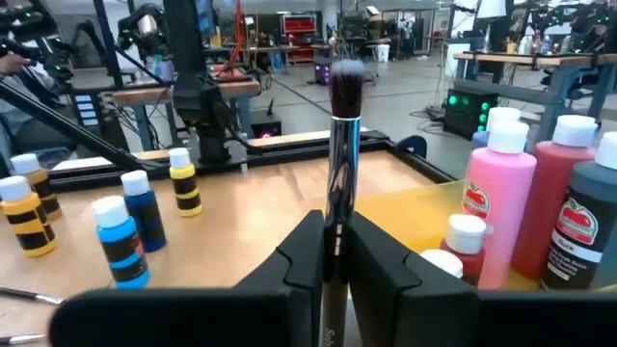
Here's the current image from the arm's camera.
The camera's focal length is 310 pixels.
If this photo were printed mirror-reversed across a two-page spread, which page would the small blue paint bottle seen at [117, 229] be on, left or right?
Right
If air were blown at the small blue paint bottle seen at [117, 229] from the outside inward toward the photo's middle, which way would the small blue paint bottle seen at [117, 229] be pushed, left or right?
Right
